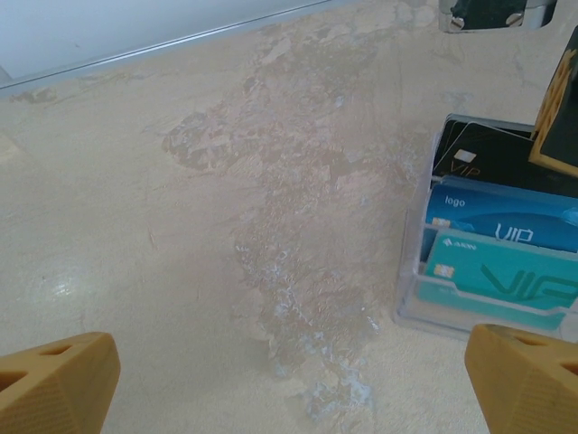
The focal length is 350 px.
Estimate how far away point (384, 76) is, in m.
0.36
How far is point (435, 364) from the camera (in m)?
0.23
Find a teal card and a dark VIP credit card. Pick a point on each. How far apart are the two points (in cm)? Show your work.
Teal card: at (535, 278), depth ≈ 20.7 cm
Dark VIP credit card: at (486, 154), depth ≈ 22.0 cm
Offset in the image plane ≈ 7.9 cm
Depth offset = 22.0 - 20.7 = 1.3 cm
Total distance = √(offset in the image plane² + depth offset²) = √(7.9² + 1.3²) = 8.0 cm
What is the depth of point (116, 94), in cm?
38.2
